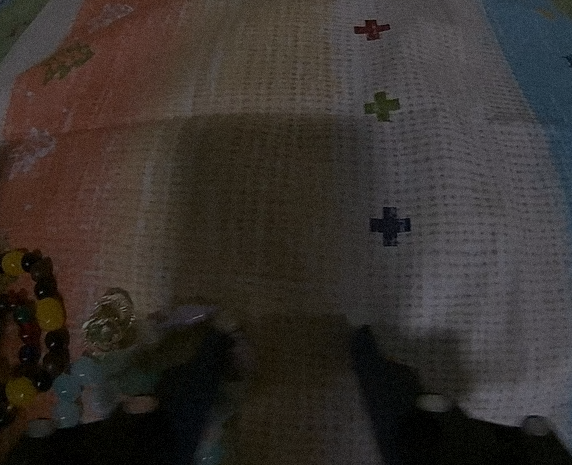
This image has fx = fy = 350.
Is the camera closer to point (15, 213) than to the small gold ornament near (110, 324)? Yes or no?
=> No
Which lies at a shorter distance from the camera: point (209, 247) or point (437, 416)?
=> Point (437, 416)
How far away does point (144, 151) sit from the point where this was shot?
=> Roughly 15.0 cm
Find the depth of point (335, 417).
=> Roughly 10.4 cm
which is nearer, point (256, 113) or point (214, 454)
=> Point (214, 454)
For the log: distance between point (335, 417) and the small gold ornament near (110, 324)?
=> Roughly 9.0 cm
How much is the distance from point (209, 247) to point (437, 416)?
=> Roughly 9.8 cm
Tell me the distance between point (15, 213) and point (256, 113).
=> Roughly 13.5 cm
